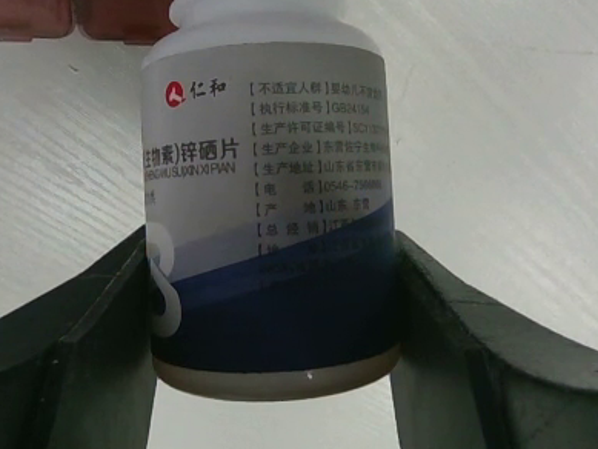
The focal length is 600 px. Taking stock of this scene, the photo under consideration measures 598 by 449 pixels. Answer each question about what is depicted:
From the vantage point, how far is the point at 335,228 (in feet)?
0.336

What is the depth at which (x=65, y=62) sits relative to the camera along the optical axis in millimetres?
158

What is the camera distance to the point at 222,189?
3.93 inches

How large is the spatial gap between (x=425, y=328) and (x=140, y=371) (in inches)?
2.17

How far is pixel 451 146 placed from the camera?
7.52 inches

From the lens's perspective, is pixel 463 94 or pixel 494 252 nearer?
pixel 463 94

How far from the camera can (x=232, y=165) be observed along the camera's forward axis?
0.099 meters

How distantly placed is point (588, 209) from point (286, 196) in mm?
152

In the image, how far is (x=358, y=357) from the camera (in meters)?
0.106

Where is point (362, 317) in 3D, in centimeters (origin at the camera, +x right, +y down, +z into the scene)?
(1.1, 1.6, 10.6)

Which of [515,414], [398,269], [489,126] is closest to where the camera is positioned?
[515,414]

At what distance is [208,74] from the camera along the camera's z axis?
9.9 centimetres

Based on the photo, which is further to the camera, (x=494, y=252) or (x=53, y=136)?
(x=494, y=252)

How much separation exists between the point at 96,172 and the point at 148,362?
7.4 centimetres

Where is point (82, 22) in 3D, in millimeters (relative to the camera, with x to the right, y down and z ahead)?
(-51, -47, 134)

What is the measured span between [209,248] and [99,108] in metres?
0.086

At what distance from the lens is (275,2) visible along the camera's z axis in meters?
0.105

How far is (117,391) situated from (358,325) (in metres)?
0.043

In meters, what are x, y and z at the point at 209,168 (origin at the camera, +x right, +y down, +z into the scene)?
(-0.015, -0.010, 0.100)

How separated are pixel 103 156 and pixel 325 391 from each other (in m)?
0.105

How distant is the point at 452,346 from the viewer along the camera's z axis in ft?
0.289

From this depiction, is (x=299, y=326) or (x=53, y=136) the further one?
(x=53, y=136)

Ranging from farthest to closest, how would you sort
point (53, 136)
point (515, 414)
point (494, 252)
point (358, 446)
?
point (358, 446)
point (494, 252)
point (53, 136)
point (515, 414)
